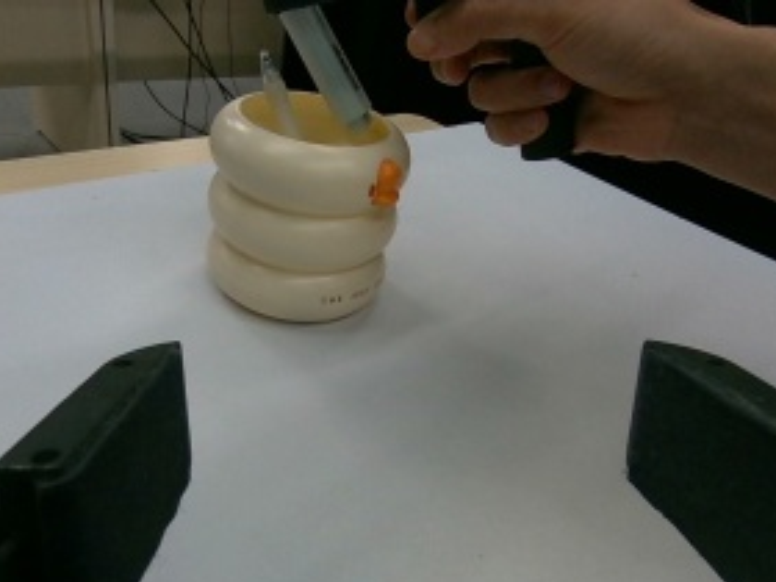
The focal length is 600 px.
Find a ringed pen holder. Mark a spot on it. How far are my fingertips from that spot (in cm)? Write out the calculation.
Where the fingertips would meet: at (413, 372), depth ~ 11.4 cm
Ringed pen holder: at (309, 181), depth ~ 27.4 cm
Forward = object depth - fingertip depth = 27.4 - 11.4 = 16.0 cm
Right of the fingertips ~ -3.4 cm
Down from the fingertips ~ -7.6 cm
Distance = sqrt(forward**2 + right**2 + down**2) = sqrt(16.0**2 + (-3.4)**2 + (-7.6)**2) = 18.0 cm
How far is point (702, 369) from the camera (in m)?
0.087
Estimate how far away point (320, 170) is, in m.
0.272
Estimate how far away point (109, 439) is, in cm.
7.0
